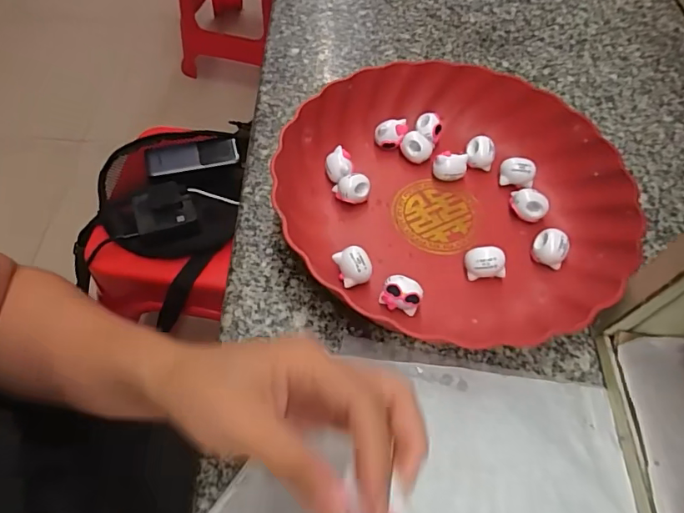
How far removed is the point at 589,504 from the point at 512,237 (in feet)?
0.578

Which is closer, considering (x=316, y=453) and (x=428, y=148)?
(x=316, y=453)

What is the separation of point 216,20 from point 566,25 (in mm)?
1784

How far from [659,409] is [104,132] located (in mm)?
2266

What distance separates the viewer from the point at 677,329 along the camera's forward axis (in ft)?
0.980

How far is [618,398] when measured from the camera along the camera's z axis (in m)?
0.306

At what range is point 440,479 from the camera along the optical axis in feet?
0.903

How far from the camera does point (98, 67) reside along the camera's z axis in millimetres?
1981

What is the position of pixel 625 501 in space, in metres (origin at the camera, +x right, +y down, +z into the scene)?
(0.154, 0.134, 0.280)

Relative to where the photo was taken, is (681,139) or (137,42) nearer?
(681,139)

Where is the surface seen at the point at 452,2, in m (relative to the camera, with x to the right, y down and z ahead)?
(0.122, -0.283, 0.544)

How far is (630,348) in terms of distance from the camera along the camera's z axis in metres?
0.306

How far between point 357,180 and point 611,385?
211 millimetres

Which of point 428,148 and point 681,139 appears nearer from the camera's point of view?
point 428,148

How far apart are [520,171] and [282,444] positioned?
0.945ft

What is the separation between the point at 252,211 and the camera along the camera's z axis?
370 millimetres

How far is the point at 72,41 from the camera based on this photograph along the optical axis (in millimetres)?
1973

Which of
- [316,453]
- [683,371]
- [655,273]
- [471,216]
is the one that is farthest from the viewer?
[471,216]

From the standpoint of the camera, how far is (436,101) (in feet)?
1.367

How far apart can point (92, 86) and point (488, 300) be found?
2171 millimetres

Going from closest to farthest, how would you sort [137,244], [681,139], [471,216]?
[471,216] < [681,139] < [137,244]

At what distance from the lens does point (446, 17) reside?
527mm

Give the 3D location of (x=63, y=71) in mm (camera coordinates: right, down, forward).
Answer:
(-1216, -809, 2004)
